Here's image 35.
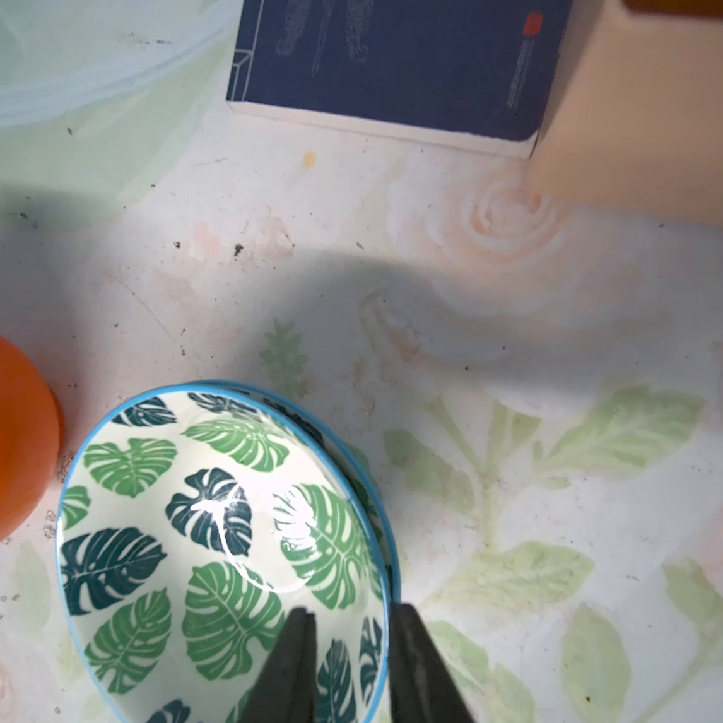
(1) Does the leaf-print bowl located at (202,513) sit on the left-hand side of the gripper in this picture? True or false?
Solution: true
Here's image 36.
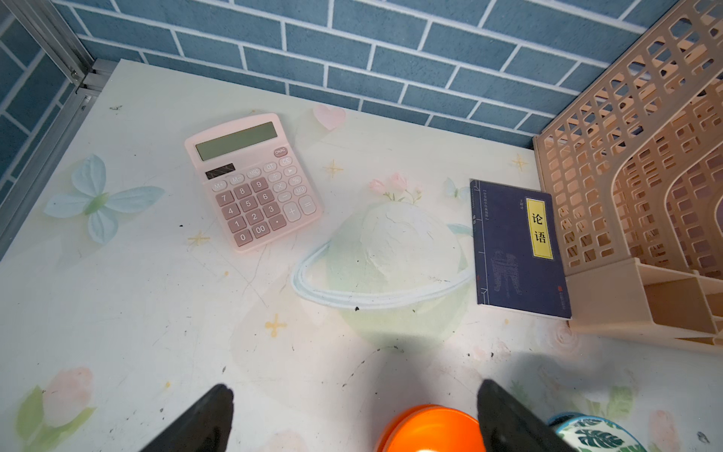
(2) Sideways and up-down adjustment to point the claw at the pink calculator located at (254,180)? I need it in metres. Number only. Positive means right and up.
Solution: [-0.122, +0.010]
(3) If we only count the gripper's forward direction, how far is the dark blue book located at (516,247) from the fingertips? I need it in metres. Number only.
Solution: 0.262
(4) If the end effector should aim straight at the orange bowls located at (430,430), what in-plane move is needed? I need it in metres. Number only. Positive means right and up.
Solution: [+0.074, -0.172]
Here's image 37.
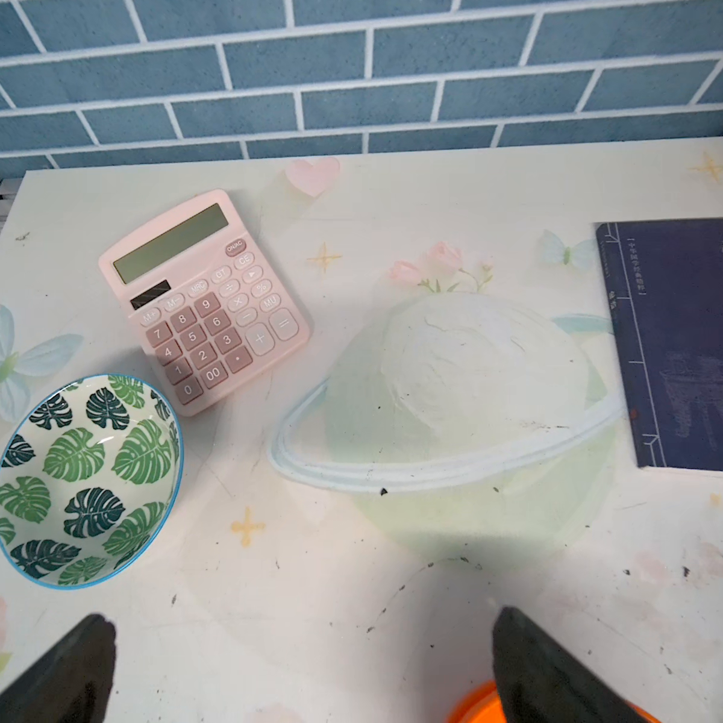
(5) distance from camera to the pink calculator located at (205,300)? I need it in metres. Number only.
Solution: 0.319
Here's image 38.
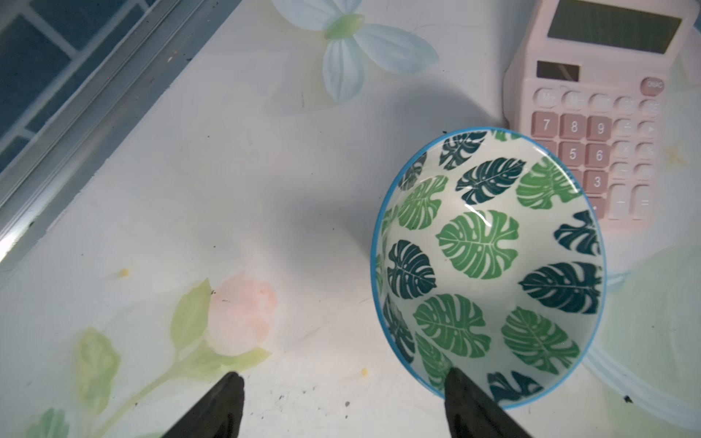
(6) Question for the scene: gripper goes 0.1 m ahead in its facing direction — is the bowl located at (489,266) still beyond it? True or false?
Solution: false
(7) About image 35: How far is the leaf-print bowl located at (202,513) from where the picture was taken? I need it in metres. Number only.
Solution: 0.189
